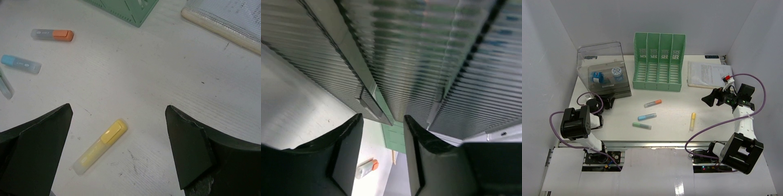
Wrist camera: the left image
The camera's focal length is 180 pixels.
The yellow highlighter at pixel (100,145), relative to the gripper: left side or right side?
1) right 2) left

2

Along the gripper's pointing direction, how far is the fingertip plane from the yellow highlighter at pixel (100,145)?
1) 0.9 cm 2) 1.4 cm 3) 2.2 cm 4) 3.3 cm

4

